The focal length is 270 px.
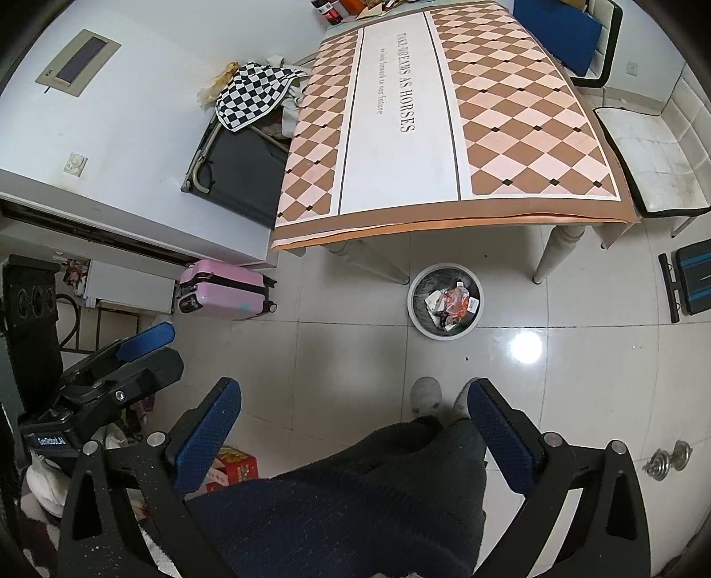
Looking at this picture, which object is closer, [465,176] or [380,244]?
[465,176]

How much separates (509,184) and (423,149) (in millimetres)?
170

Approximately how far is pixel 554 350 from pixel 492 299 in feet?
1.100

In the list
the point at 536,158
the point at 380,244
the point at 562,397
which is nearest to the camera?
the point at 536,158

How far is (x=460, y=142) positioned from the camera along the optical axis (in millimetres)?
396

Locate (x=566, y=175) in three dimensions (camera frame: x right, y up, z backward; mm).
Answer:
(335, 197, -297)

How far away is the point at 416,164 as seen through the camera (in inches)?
17.06

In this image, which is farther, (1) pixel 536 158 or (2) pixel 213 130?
(2) pixel 213 130

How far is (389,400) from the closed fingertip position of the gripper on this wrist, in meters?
1.079

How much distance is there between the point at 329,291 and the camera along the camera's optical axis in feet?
4.409

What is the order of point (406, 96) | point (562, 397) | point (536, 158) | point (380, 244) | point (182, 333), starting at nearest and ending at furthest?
point (536, 158)
point (406, 96)
point (562, 397)
point (380, 244)
point (182, 333)

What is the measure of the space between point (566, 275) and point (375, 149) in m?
0.912

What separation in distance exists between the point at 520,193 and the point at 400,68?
0.460m

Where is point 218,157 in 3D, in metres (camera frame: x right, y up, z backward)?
(-0.606, 0.640, -0.990)

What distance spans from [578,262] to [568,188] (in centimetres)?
78.9

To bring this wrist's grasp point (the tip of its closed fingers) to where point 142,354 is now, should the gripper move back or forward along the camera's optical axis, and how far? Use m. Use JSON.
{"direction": "forward", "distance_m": 0.036}

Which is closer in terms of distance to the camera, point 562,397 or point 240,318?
point 562,397

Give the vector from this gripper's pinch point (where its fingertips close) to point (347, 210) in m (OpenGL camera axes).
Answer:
(-0.012, 0.205, -0.361)

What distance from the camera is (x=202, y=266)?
3.755 ft

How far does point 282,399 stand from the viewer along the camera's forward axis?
138.7 cm

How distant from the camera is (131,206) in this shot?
0.795m

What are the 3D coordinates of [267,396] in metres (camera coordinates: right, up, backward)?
(-0.496, -0.548, -1.442)

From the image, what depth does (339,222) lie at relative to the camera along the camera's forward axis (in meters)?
0.496

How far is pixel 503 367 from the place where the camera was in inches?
36.49

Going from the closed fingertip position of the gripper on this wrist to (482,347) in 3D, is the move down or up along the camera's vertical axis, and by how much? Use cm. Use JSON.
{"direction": "down", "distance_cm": 15.0}

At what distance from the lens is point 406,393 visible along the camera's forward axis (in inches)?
43.04

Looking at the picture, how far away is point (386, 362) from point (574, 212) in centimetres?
97.0
